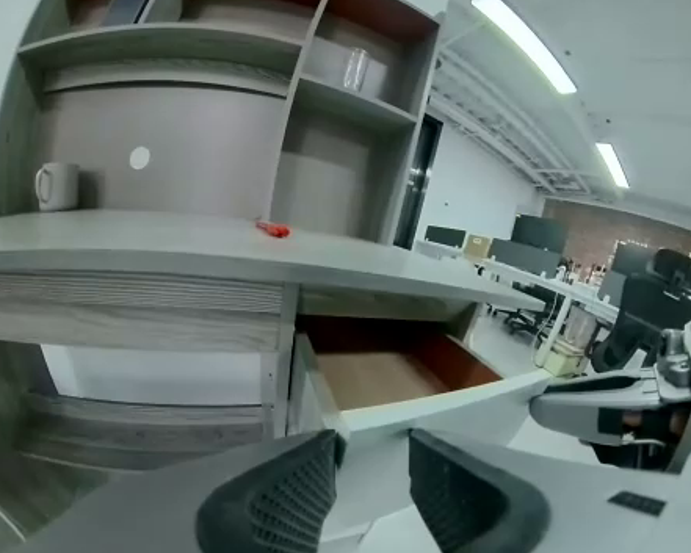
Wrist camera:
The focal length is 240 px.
Checking: how far is point [483, 513] from my camera right now in mm? Return JSON.
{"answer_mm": 44}
Compute the depth of the open drawer at [390, 373] in camera coordinates. Answer in mm. Return JSON.
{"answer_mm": 235}
Please tell me the depth of point [257, 169] as seen from the camera. Answer in mm. Return JSON.
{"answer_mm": 502}
Estimate the camera's range to point [469, 116]. Answer in mm. Return JSON.
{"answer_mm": 2991}
